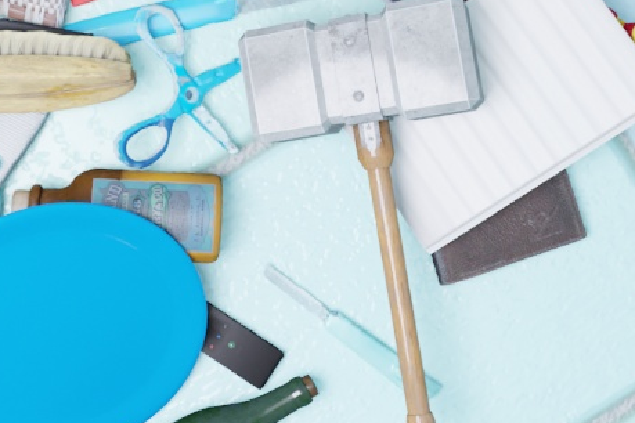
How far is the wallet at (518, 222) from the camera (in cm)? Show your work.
Edge pixels: (432, 257), (577, 204)
Actual size across the line of sight ≈ 11.9 cm
Size in the image = √((577 − 432)² + (257 − 204)²) = 154 px
Focal length ≈ 1270 px
Depth = focal length × actual size ÷ size in the image = 1270 × 11.9 ÷ 154 = 98.1 cm
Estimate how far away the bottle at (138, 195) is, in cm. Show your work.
Edge pixels: (10, 208), (222, 217)
Actual size across the line of sight ≈ 16.0 cm
Size in the image = √((222 − 10)² + (217 − 208)²) = 212 px
Depth = focal length × actual size ÷ size in the image = 1270 × 16.0 ÷ 212 = 95.8 cm
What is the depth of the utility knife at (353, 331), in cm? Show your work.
Edge pixels: (264, 275), (436, 396)
Actual size across the line of sight ≈ 16.2 cm
Size in the image = √((436 − 264)² + (396 − 275)²) = 210 px
Depth = focal length × actual size ÷ size in the image = 1270 × 16.2 ÷ 210 = 98.0 cm
